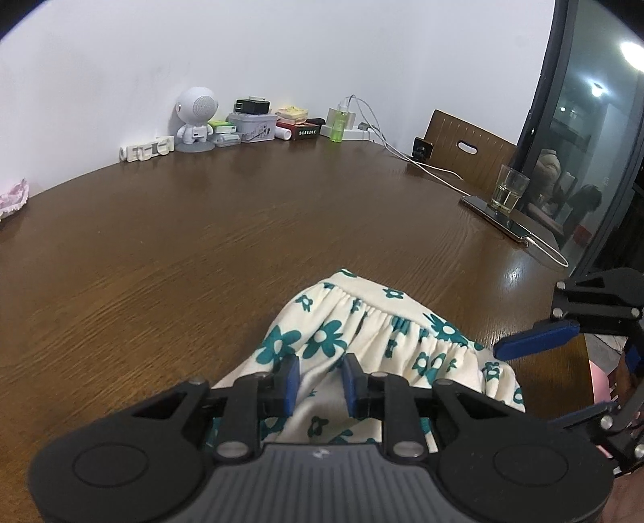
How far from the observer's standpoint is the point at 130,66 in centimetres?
32.1

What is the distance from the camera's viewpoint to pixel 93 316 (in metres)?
0.171

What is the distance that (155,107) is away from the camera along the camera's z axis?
0.415 metres

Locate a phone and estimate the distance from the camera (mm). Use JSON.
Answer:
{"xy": [499, 217], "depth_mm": 519}

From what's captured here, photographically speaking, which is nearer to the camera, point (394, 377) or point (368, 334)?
point (394, 377)

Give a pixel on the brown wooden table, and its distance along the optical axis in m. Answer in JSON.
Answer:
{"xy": [161, 241], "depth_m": 0.256}

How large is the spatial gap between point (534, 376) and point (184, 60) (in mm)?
716

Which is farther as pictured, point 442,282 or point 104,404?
point 442,282

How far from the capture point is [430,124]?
1041 mm

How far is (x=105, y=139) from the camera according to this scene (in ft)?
1.207

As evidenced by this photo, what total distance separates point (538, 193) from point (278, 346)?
2137 millimetres

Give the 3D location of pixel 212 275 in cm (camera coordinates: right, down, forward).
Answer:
(-9.0, -1.0, 23.3)

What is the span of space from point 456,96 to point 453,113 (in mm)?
93

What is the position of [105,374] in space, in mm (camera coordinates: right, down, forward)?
(-134, 53, 142)

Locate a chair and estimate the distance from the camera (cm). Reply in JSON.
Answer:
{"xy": [467, 148], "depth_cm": 99.8}

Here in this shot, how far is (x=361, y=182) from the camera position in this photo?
0.484 meters

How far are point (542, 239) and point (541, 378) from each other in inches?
18.22

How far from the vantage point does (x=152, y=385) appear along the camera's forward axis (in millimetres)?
148

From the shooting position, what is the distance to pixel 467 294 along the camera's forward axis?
29.2cm

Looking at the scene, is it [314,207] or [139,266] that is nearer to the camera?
[139,266]
